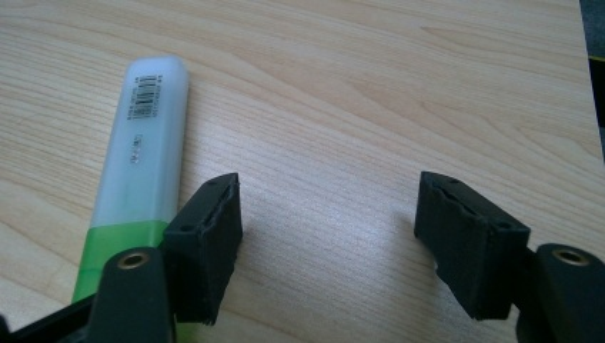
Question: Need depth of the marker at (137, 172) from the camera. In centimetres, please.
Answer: about 10.1 centimetres

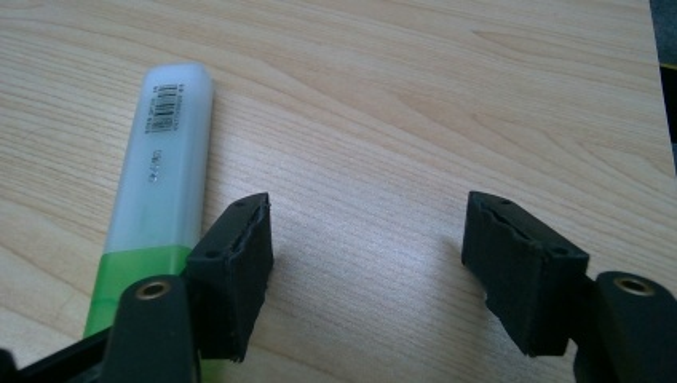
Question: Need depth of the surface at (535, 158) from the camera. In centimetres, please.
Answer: about 12.6 centimetres

